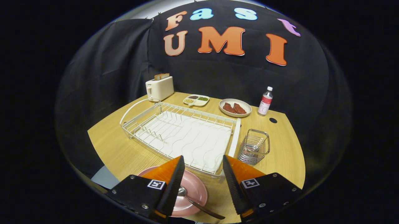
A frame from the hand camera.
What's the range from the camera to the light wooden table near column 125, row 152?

Somewhere near 10.3 in.

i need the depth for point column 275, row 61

Somewhere near 17.0 in.

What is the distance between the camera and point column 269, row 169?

Estimated at 8.6 in.

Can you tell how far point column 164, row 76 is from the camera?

Maybe 24.1 in.

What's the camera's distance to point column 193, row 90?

It's 33.2 in away.

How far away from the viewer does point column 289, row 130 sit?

Roughly 15.2 in.

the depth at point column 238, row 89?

It's about 26.5 in away.

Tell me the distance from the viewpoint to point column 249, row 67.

That's 21.6 in.

